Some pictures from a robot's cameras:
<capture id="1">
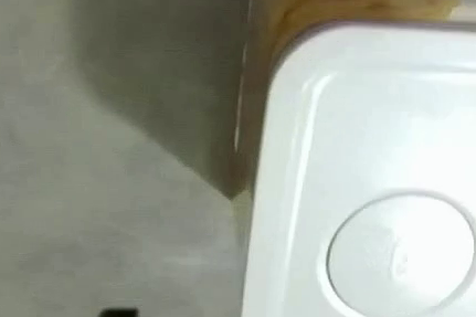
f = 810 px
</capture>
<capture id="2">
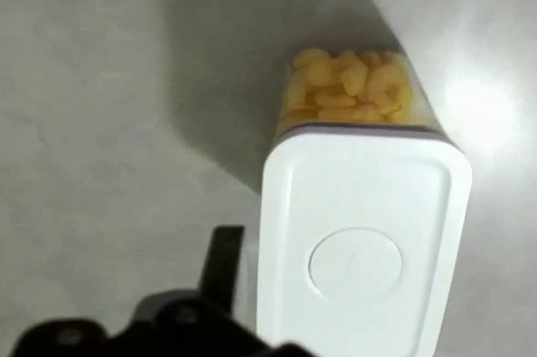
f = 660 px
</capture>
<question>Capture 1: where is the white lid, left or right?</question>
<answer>Right</answer>
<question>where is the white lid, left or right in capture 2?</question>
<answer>Right</answer>
